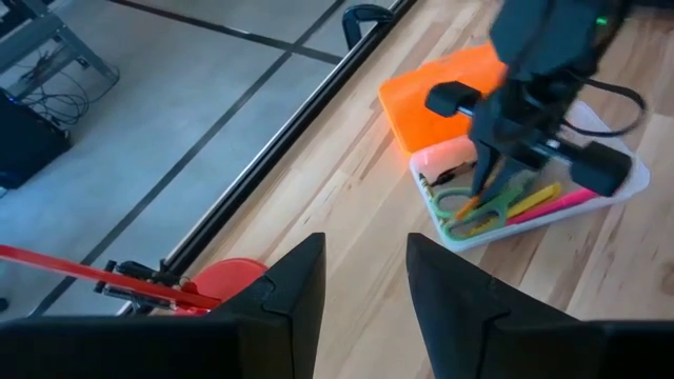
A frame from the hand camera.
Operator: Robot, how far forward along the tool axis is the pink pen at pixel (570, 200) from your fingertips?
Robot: 244mm
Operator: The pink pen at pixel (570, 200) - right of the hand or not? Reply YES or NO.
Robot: YES
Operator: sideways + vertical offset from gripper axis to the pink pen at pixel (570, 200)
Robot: right 238mm, down 78mm
